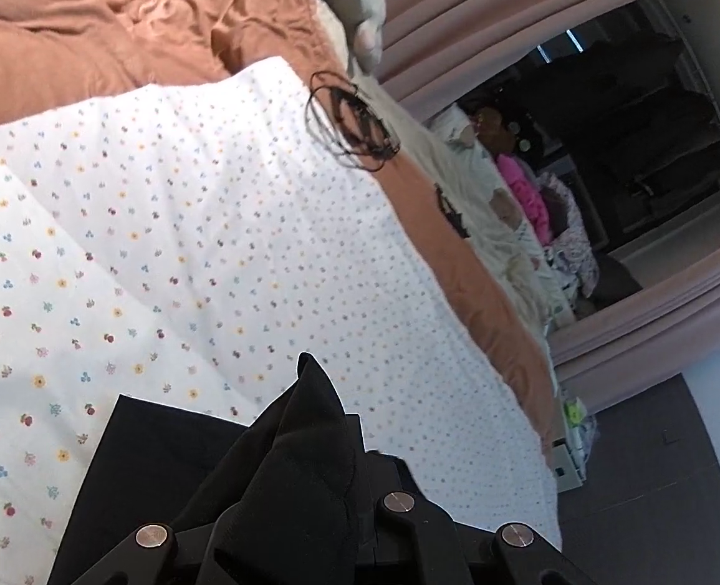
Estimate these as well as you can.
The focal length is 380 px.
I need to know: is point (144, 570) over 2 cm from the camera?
yes

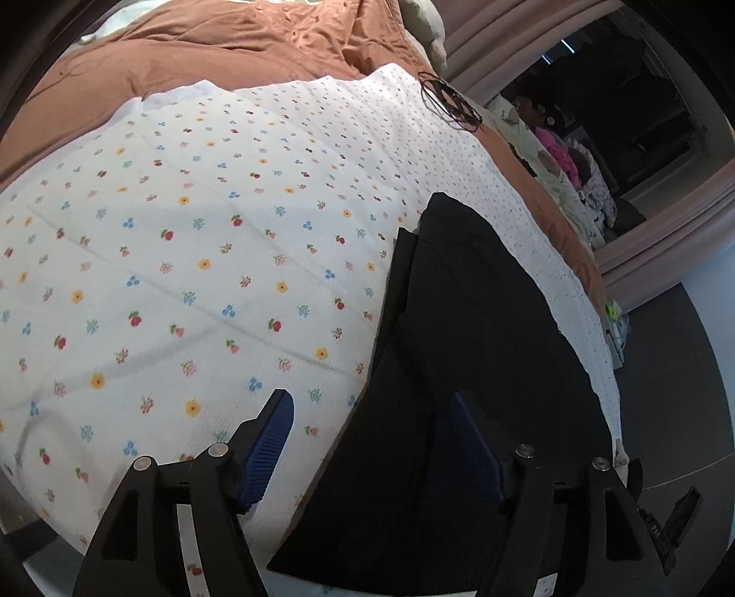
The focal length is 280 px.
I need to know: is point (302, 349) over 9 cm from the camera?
yes

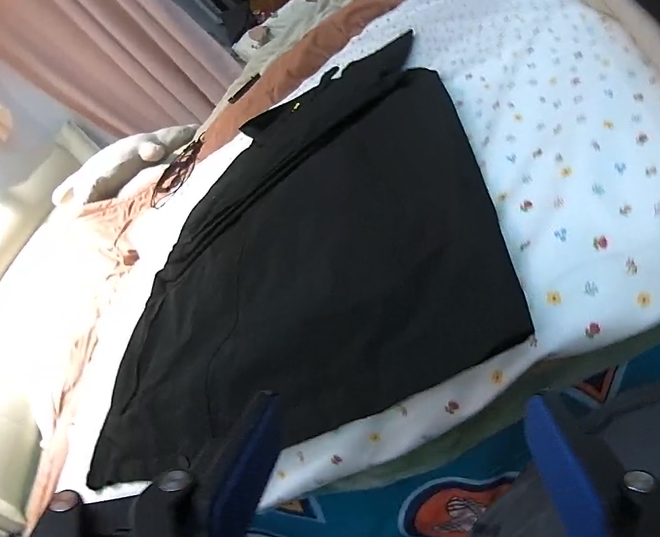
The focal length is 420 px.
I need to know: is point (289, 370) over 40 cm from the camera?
no

